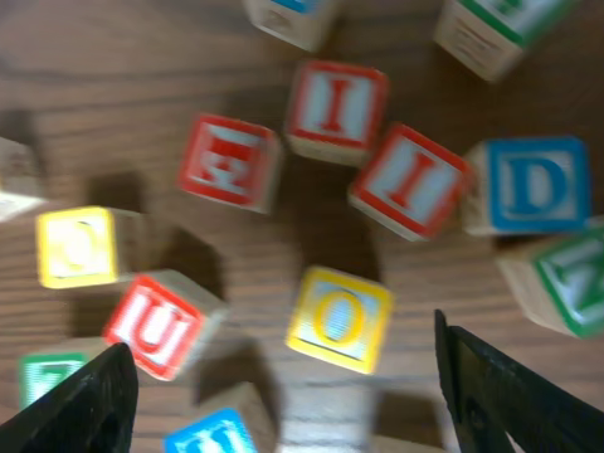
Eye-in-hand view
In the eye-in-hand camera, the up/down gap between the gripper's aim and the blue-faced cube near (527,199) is 23 mm up.
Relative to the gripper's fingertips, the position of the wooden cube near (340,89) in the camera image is higher.
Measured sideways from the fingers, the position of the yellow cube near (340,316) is 22 mm right.
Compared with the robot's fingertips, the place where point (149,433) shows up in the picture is lower.
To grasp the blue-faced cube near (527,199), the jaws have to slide right.
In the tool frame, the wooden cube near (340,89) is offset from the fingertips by 23 mm right, 54 mm up and 82 mm forward.
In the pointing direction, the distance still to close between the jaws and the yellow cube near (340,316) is 43 mm.
